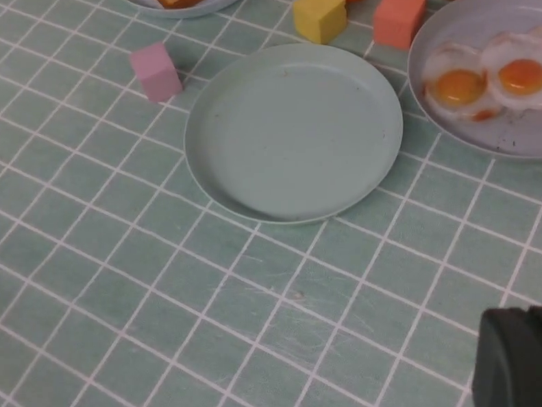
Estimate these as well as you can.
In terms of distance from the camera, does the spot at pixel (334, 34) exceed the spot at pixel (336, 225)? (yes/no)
Yes.
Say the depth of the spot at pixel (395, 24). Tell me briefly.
The spot at pixel (395, 24) appears at a camera distance of 556 millimetres.
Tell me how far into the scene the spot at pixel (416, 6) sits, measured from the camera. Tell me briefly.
Measured from the camera, the spot at pixel (416, 6) is 555 millimetres away.
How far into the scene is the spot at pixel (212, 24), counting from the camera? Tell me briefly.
In this image, the depth of the spot at pixel (212, 24) is roughly 630 millimetres.
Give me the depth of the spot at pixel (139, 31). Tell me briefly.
Relative to the camera, the spot at pixel (139, 31) sits at a depth of 639 millimetres.
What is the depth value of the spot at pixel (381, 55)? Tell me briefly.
From where the picture was taken, the spot at pixel (381, 55) is about 578 millimetres away.
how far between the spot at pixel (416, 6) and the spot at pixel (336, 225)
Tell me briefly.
The distance from the spot at pixel (416, 6) to the spot at pixel (336, 225) is 216 millimetres.
